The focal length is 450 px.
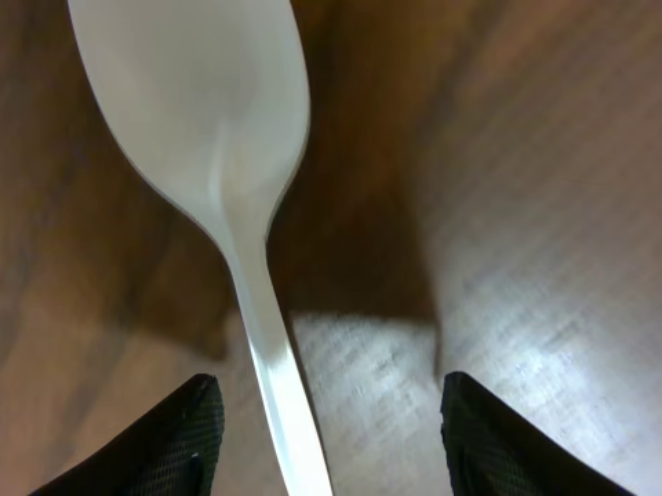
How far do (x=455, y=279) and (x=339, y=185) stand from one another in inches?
1.25

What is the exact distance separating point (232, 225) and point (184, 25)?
38 mm

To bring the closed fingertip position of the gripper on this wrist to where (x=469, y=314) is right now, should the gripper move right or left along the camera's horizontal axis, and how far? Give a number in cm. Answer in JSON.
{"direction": "right", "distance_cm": 3.2}

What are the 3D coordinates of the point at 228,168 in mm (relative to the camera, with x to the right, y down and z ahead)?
(-20, -15, 86)

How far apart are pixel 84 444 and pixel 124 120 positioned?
88 millimetres

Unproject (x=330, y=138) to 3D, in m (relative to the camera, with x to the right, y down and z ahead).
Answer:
(0.000, -0.022, 0.088)

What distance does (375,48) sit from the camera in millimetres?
83

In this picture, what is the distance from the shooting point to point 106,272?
0.330 ft

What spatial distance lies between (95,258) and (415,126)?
75 millimetres

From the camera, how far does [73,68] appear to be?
0.284 ft

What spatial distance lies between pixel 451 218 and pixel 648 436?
0.239 feet

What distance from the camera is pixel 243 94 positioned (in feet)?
0.269

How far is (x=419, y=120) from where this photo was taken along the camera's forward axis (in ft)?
0.283

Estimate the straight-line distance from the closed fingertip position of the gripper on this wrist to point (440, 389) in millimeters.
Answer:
29

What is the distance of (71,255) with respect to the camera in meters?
0.100

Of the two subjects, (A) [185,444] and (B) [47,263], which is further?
(B) [47,263]

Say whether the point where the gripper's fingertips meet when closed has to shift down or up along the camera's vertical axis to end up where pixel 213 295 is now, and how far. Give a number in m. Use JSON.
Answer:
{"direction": "up", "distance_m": 0.024}

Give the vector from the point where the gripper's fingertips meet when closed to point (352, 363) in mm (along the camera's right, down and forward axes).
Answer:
(7, -8, 9)

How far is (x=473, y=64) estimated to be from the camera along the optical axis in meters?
0.082

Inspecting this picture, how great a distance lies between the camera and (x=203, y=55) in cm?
8.0

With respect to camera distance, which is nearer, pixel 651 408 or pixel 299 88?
pixel 299 88

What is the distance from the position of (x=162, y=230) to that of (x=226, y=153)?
2.5cm

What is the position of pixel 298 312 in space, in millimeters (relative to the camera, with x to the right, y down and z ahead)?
(-7, 14, 101)

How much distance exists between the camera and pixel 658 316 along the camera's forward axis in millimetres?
96
